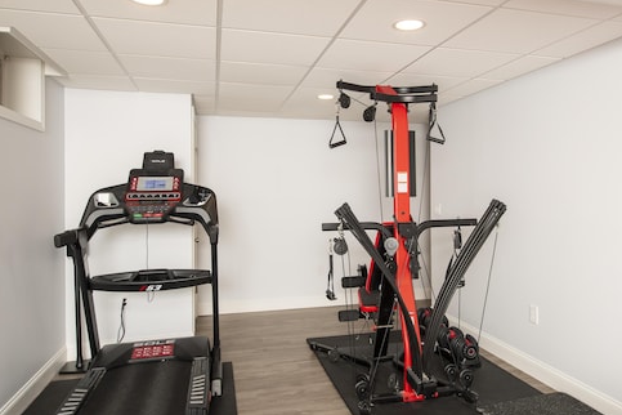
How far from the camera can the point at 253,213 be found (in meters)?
5.05

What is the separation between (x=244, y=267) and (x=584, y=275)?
336cm

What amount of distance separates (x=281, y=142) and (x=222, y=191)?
841 millimetres

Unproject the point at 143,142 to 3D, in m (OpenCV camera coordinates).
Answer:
(-1.40, -0.55, 3.92)

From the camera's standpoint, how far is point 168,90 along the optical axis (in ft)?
12.6

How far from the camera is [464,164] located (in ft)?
13.2

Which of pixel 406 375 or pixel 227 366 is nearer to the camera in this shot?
pixel 406 375

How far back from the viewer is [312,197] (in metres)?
5.18

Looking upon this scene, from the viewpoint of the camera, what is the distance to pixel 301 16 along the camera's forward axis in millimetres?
2145

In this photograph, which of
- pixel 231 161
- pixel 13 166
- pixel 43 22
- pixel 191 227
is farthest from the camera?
pixel 231 161

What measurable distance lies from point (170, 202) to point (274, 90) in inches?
48.5

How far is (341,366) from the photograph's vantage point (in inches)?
134

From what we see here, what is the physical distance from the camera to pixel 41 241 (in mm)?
3318

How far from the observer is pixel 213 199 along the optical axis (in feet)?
11.6

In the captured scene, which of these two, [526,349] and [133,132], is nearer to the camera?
[526,349]

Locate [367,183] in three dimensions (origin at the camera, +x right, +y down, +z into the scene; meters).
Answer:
(0.68, -0.28, 5.32)

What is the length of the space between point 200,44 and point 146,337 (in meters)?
2.53

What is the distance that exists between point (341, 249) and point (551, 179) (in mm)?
1515

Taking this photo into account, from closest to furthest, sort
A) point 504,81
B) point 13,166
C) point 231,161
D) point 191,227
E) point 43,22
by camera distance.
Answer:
point 43,22 → point 13,166 → point 504,81 → point 191,227 → point 231,161

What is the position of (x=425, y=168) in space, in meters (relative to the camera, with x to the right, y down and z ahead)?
(1.37, -0.47, 5.29)

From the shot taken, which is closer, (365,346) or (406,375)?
(406,375)

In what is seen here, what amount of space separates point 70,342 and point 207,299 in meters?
1.45

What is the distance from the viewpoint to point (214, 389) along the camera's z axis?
2.91m
